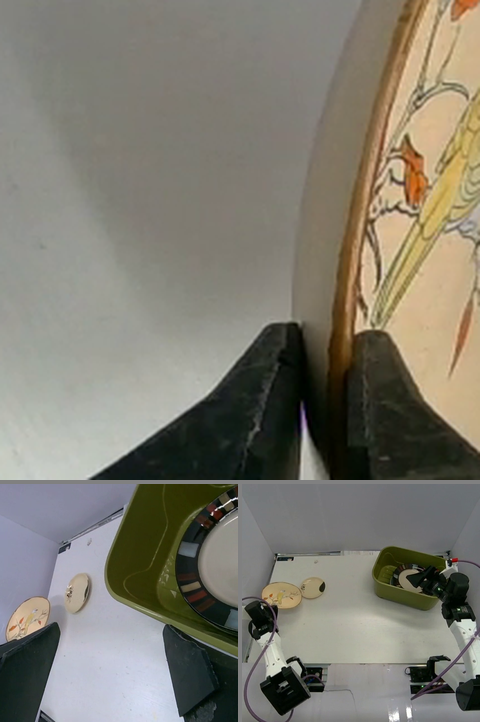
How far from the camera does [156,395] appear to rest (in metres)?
0.290

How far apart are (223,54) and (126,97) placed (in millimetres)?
36

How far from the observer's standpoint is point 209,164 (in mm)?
292

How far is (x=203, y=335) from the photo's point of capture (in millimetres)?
299

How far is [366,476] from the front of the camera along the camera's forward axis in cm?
8.4

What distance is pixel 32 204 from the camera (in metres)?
0.258

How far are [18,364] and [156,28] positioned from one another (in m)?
0.106

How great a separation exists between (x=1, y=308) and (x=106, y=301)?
3.3 cm

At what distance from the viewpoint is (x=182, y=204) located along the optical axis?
0.946ft

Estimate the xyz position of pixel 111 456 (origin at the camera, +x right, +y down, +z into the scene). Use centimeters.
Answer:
(-3.9, 6.8, 28.2)

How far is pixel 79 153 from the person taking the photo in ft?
0.870

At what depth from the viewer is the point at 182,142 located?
285 mm

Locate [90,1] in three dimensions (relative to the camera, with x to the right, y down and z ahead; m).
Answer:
(-0.041, -0.067, 0.257)

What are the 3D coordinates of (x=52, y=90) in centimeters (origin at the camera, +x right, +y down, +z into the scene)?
(-5.2, -4.2, 25.7)

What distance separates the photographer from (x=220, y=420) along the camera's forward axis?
0.332 ft

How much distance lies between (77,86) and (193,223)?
0.191ft

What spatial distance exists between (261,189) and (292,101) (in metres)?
0.032

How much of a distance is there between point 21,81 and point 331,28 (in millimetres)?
114
